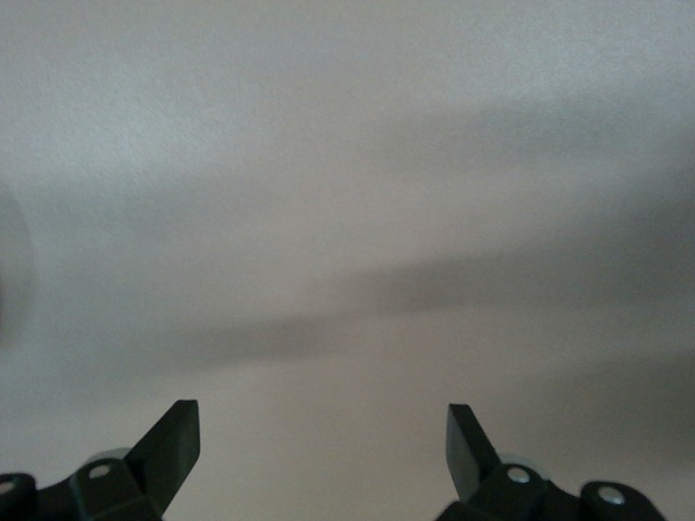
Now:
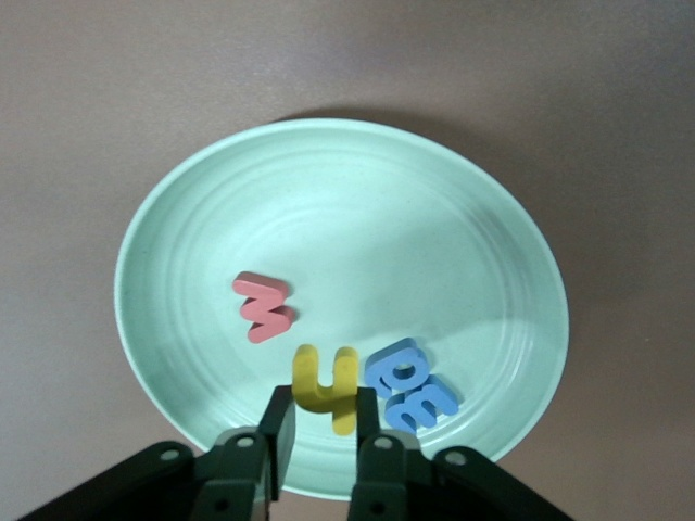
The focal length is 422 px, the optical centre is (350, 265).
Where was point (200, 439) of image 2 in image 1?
out of view
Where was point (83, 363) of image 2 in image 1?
out of view
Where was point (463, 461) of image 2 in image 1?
on the gripper
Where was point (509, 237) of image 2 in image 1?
out of view
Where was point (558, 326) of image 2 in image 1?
out of view
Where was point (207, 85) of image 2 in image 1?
out of view
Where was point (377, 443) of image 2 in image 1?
on the gripper
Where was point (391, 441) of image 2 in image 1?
on the gripper
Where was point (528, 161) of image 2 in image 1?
out of view
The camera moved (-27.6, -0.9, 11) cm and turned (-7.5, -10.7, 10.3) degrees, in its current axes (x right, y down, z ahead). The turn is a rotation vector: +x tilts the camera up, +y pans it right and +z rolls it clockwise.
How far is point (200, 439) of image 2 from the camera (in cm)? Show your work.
Same point in image 1: out of view, so can't triangulate
Depth ≈ 22.2 cm
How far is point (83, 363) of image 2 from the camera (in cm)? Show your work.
Same point in image 1: out of view, so can't triangulate
Depth ≈ 24.4 cm
